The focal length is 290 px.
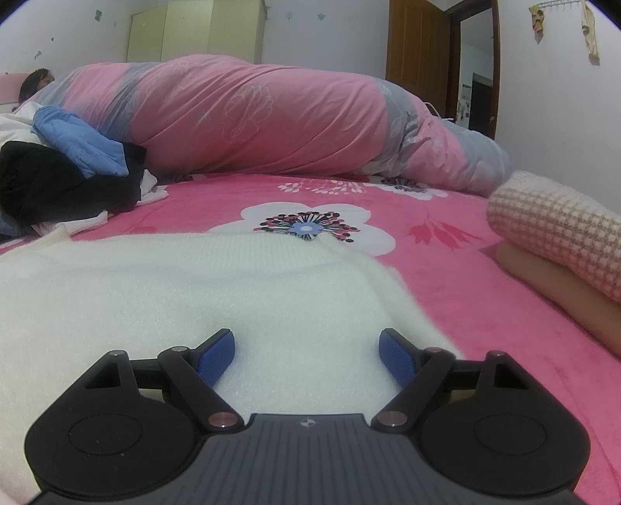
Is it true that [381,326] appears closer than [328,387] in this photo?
No

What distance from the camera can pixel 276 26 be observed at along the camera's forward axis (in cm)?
177.5

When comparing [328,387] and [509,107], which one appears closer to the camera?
[328,387]

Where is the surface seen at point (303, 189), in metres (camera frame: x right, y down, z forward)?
(-0.008, -0.145, 0.543)

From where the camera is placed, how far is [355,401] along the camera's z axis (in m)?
0.109

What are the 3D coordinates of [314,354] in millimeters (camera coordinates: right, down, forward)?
(3, 41, 129)

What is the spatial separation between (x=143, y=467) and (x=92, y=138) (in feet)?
2.023

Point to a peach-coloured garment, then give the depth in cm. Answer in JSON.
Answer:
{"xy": [550, 287], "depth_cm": 24.6}

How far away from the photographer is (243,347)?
0.421 feet

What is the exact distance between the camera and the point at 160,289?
5.94 inches

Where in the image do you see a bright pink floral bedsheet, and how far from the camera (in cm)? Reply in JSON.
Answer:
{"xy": [484, 310], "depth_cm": 22.7}

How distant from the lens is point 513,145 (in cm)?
132.6

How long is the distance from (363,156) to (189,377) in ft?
2.109

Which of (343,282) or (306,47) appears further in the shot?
(306,47)

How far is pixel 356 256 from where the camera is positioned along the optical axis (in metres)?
0.204

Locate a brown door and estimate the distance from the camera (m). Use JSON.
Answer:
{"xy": [419, 58], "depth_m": 1.763}

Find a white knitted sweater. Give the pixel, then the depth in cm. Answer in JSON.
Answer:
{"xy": [163, 287], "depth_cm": 15.3}

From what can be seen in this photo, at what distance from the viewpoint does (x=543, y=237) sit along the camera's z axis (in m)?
0.244

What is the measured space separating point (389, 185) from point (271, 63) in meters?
1.986

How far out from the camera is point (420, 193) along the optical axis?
628 mm

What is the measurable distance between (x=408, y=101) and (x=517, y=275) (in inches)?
22.05
